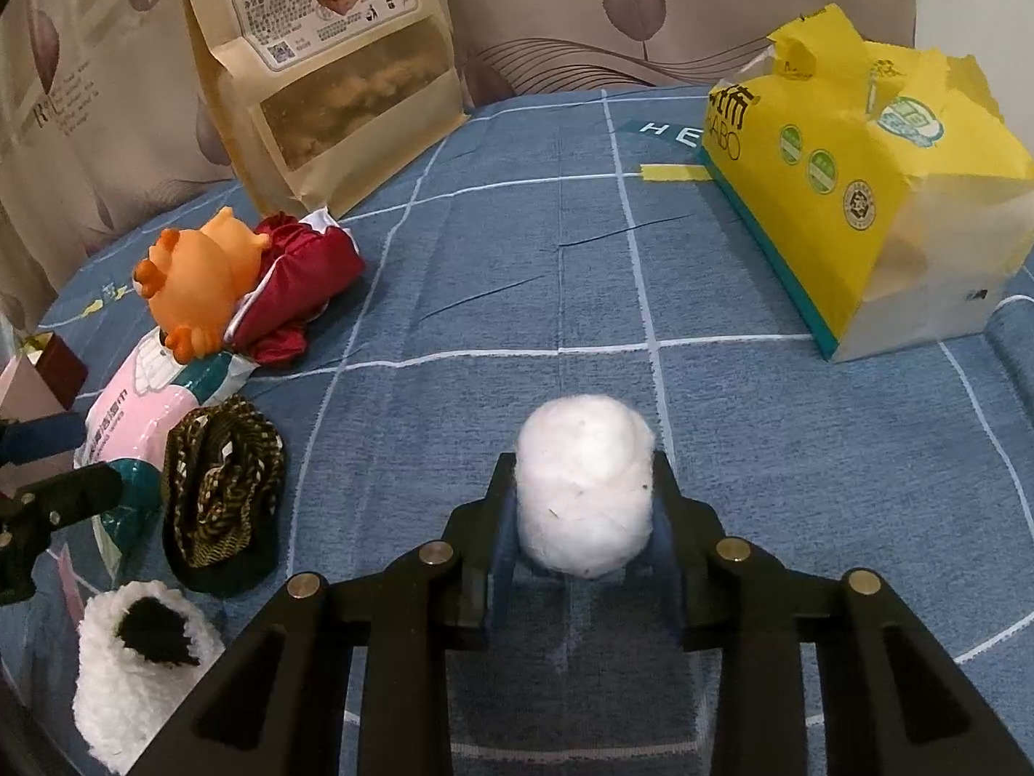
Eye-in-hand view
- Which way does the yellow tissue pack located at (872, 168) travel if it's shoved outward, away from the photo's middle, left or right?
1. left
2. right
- 2
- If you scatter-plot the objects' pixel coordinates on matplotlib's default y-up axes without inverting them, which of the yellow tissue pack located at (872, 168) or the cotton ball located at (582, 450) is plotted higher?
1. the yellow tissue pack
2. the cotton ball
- 2
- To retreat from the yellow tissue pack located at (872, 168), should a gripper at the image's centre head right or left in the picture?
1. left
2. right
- 1
